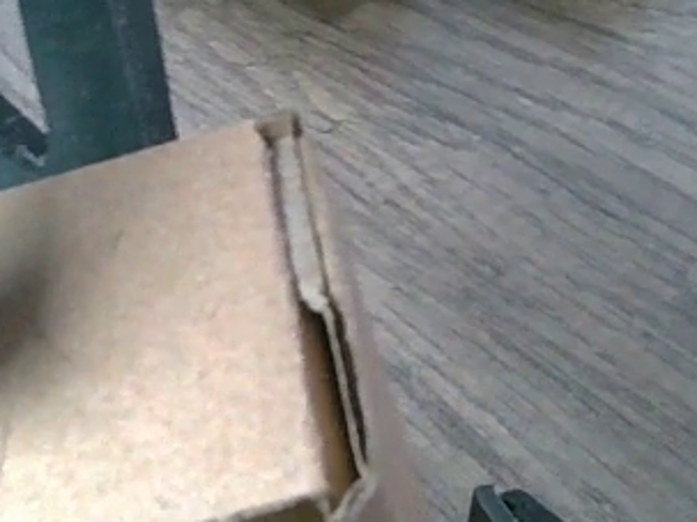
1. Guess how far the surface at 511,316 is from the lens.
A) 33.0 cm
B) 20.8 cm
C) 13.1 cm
B
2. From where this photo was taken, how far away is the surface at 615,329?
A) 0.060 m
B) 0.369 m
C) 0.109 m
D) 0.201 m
D
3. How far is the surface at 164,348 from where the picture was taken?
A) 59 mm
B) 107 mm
A
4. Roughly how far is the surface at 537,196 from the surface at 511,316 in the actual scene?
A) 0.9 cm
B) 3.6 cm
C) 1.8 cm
B
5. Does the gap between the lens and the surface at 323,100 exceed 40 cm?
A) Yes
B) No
B
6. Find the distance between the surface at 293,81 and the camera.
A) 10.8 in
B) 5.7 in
A
